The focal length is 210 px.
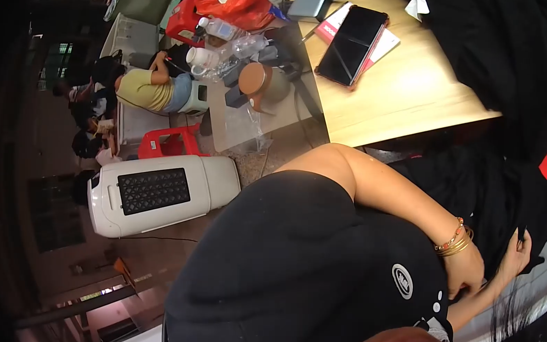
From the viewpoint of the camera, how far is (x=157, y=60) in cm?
121.3

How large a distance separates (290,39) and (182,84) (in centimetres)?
112.4

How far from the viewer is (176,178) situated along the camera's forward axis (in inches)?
41.08

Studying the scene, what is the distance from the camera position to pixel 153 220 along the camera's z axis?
89.4cm

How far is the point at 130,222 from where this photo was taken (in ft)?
2.61

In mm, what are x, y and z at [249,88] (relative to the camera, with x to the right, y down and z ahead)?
(-65, -213, 524)

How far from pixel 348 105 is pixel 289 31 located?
361 millimetres

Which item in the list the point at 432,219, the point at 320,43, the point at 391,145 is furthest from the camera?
the point at 391,145

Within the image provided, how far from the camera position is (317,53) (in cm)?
35.4

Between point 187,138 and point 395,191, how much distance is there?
1634 mm

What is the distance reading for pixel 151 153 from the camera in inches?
53.51

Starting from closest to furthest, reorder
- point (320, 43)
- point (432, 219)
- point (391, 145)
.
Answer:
point (432, 219) < point (320, 43) < point (391, 145)

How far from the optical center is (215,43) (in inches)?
30.47

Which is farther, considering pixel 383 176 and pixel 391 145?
pixel 391 145

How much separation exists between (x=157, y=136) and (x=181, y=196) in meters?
0.68

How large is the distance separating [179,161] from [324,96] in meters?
0.96

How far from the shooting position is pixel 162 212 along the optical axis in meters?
0.95

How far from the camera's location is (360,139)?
12.87 inches

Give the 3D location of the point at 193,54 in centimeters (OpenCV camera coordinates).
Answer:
(-32.8, -46.1, 71.6)

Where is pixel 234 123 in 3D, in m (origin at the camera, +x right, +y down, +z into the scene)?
(-0.142, -0.169, 0.746)

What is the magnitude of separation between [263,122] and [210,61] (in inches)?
15.24

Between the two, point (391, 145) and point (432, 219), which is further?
point (391, 145)
